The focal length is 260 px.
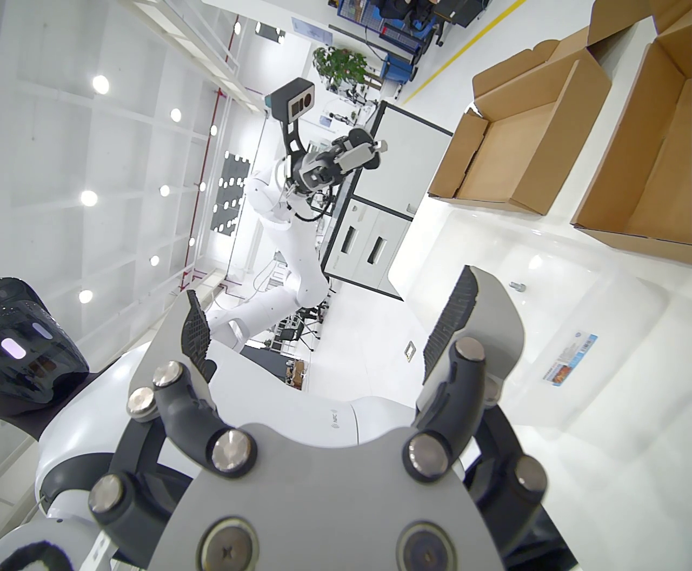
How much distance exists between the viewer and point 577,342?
0.232 metres

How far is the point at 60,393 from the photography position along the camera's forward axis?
0.388 meters

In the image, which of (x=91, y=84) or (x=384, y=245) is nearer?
(x=384, y=245)

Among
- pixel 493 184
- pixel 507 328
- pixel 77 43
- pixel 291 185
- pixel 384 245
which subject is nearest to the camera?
pixel 507 328

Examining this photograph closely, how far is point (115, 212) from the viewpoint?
375.9 centimetres

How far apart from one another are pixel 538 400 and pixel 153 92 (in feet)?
17.064

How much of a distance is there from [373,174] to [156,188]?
4.703 metres

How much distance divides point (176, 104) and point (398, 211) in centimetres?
484.0

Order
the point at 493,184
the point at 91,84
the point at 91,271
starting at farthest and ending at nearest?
the point at 91,271 > the point at 91,84 > the point at 493,184

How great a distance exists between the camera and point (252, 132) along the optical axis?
209.85 inches

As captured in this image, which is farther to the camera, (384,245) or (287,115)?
(384,245)

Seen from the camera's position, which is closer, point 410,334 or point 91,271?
point 410,334

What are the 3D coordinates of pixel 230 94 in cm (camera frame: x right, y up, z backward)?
(-206.5, 367.6, -505.4)

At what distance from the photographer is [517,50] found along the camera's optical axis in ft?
5.520

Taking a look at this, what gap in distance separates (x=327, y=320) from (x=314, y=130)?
12.596ft

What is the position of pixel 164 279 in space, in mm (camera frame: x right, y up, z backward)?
(-3569, -30, -5437)

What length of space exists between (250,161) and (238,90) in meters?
1.286

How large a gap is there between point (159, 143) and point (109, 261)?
204.7 centimetres

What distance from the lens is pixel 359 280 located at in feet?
3.769

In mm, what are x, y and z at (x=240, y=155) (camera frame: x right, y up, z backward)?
(-1999, 2612, -5475)

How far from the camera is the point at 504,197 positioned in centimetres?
47.2

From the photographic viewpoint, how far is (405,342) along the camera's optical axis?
6.918ft

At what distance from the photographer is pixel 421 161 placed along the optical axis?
41.23 inches
